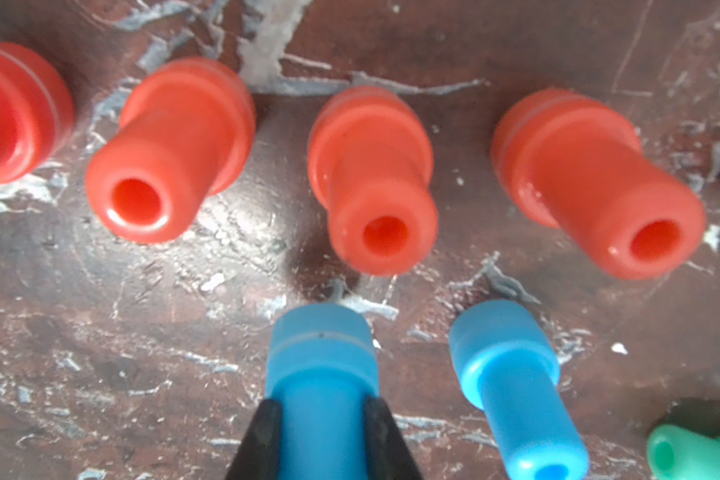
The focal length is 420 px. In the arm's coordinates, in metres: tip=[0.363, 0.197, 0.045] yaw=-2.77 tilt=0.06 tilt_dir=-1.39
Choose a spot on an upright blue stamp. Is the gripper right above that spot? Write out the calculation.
Upright blue stamp: at (322, 361)
Where the gripper would land: (322, 419)
Error right in the picture ≈ 0.000 m
Error up in the picture ≈ 0.014 m
Picture right, in the arm's axes = (cos(yaw), sin(yaw)) = (cos(-2.77), sin(-2.77)) = (-0.932, -0.363)
Picture up, in the arm's axes = (-sin(yaw), cos(yaw)) = (0.363, -0.932)
Move = error right * picture right + error up * picture up = 0.000 * (-0.932, -0.363) + 0.014 * (0.363, -0.932) = (0.005, -0.013) m
New position = tip + move = (0.363, 0.197) + (0.005, -0.013) = (0.368, 0.184) m
Length of the move = sqrt(0.005^2 + (-0.013)^2) = 0.014 m
Lined up (within 0.02 m)? 0.014 < 0.02, so yes
